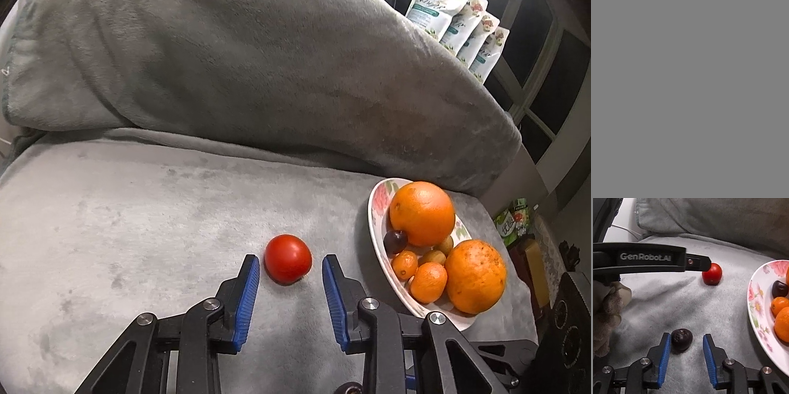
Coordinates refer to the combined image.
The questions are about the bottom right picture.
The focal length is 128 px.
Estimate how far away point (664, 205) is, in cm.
28.4
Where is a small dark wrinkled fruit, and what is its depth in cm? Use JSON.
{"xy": [681, 338], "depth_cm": 12.1}
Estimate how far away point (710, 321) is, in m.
0.146
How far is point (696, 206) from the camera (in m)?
0.226
